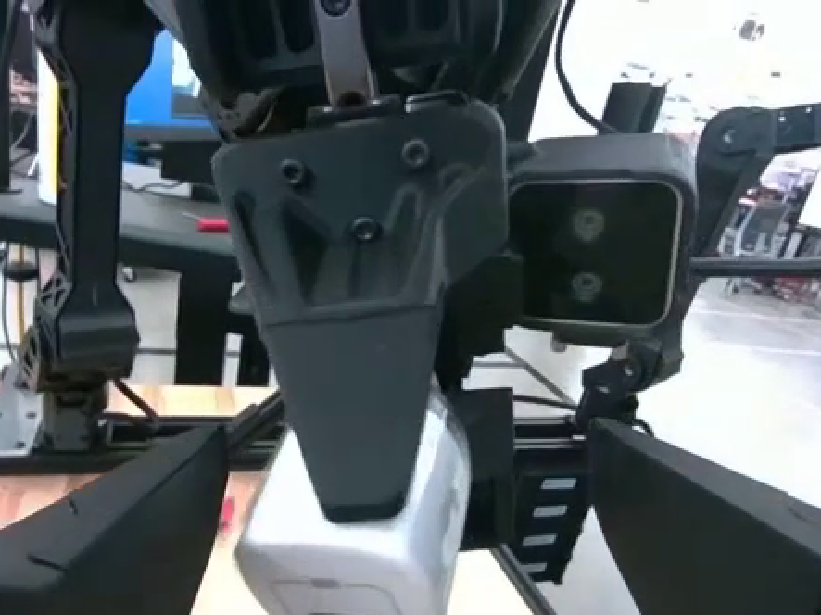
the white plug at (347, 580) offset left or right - 1.1 centimeters left
